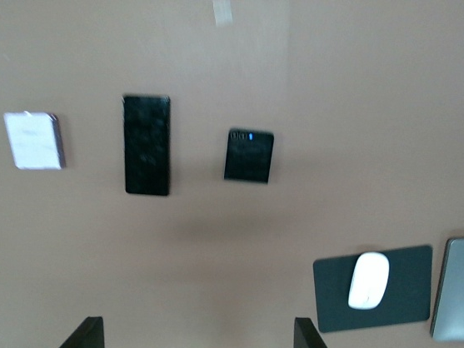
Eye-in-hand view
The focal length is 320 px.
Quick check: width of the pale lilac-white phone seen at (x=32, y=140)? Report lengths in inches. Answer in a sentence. The pale lilac-white phone seen at (x=32, y=140) is approximately 3.3 in in width.
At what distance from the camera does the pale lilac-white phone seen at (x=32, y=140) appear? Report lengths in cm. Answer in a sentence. From where the picture was taken, the pale lilac-white phone seen at (x=32, y=140) is about 50.3 cm away.
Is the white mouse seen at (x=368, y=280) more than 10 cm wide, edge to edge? no
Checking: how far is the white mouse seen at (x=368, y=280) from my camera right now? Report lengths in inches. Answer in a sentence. Relative to the camera, the white mouse seen at (x=368, y=280) sits at a depth of 21.9 in.
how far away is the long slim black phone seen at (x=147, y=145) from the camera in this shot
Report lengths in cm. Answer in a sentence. The depth of the long slim black phone seen at (x=147, y=145) is 50.1 cm.
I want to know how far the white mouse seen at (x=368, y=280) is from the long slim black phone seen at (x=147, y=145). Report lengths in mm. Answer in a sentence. The distance of the white mouse seen at (x=368, y=280) from the long slim black phone seen at (x=147, y=145) is about 436 mm.
